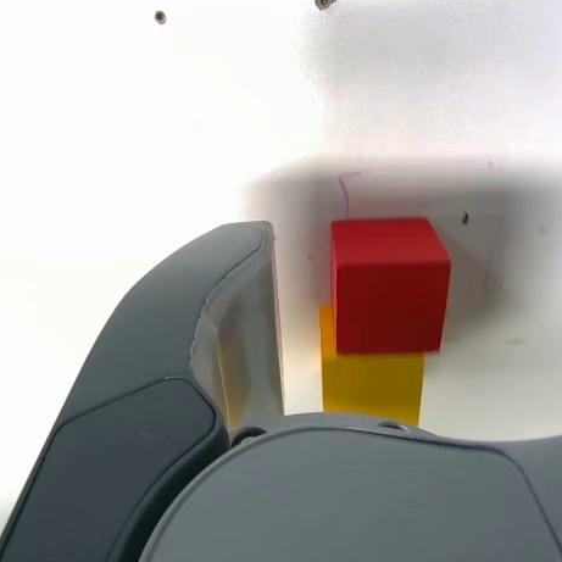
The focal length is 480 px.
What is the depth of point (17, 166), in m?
0.199
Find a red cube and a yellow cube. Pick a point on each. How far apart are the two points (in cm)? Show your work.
Red cube: pixel (388, 262), depth ≈ 16.7 cm
Yellow cube: pixel (380, 385), depth ≈ 19.7 cm
Offset across the image ≈ 5.1 cm
Depth offset = 19.7 − 16.7 = 3.0 cm
Total distance = √(offset across the image² + depth offset²) = √(5.1² + 3.0²) = 5.9 cm
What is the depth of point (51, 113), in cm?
18.8
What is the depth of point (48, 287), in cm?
22.6
